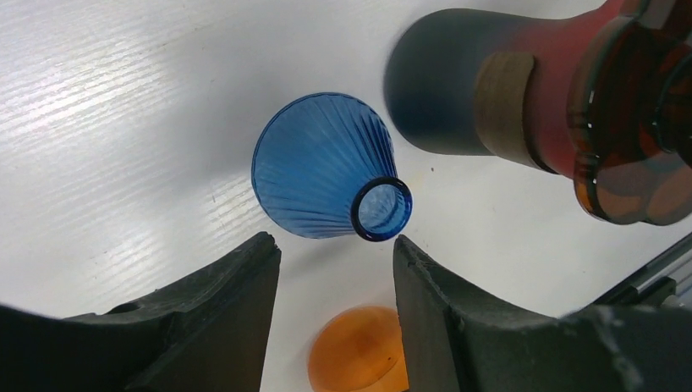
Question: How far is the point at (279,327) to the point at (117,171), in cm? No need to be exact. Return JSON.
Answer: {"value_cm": 15}

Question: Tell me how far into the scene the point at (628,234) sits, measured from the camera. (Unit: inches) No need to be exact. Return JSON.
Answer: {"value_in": 15}

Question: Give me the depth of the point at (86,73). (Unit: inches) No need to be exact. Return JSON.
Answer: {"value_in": 7}

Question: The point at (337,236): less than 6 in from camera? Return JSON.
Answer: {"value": false}

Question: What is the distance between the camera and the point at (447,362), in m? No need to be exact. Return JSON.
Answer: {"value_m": 0.06}

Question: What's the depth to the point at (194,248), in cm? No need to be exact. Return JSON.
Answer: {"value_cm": 22}

